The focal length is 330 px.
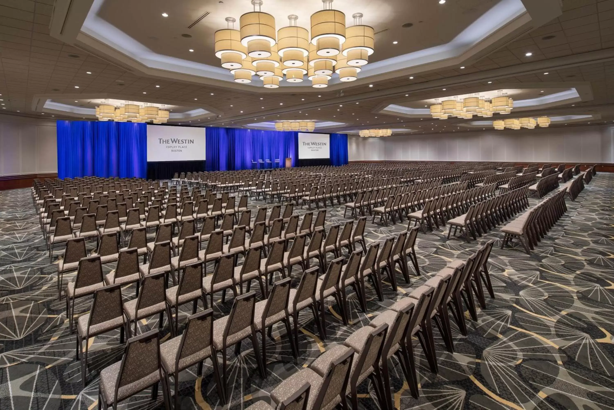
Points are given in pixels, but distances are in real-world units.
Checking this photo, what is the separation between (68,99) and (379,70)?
1276 centimetres

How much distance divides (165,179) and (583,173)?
2597 cm

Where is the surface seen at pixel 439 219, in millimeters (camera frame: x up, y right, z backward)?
(-419, 3960, -9898)

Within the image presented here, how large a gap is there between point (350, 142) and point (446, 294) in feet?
126

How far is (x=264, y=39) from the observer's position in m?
5.67

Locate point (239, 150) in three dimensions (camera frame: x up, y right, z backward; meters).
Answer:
(4.78, -5.86, -28.95)

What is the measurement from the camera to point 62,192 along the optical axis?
11.0 m

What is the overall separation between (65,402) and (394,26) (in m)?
8.38

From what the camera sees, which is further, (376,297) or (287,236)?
(287,236)

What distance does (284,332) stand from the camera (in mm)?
3656

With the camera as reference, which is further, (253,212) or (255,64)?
(253,212)

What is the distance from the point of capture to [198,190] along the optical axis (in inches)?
405

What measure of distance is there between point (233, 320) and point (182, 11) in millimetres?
6481

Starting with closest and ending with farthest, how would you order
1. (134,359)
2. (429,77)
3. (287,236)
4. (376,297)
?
(134,359) < (376,297) < (287,236) < (429,77)

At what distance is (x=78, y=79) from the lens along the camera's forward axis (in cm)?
967

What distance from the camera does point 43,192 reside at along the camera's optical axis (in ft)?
34.3

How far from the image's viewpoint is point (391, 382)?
2857 millimetres

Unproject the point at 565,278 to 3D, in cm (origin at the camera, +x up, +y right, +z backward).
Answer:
(-116, 407, -521)

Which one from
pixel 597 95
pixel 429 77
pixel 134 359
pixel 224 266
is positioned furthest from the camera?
pixel 597 95

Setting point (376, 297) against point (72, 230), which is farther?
point (72, 230)

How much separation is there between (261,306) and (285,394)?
130 centimetres

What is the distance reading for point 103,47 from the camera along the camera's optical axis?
7301 mm

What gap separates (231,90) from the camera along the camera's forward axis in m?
12.1
